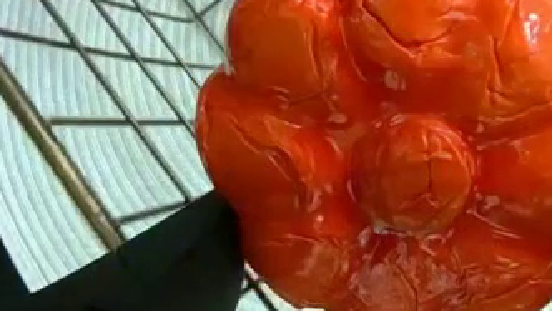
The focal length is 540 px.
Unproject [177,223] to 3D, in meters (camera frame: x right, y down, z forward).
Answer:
(-0.015, 0.011, 0.090)

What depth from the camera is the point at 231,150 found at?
8.5 centimetres

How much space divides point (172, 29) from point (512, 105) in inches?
8.15

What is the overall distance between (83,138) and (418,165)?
21.6 cm

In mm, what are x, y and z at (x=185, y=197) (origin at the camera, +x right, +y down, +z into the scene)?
(-38, 17, 245)

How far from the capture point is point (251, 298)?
0.243 metres

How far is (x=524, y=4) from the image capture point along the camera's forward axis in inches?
2.76

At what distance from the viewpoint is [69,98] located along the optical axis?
26.5 cm

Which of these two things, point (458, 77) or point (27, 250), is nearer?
point (458, 77)

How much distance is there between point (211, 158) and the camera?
0.288 feet

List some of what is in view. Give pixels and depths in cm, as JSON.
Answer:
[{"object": "lobed red-orange fruit", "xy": [411, 130], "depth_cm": 7.5}]

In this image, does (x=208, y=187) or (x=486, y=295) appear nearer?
(x=486, y=295)

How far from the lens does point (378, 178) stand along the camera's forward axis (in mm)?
77

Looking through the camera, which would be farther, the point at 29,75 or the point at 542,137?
the point at 29,75

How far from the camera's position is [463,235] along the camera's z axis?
0.265 ft

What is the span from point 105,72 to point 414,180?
0.214m

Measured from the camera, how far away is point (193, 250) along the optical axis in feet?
0.270

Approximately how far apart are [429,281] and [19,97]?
10.1 centimetres
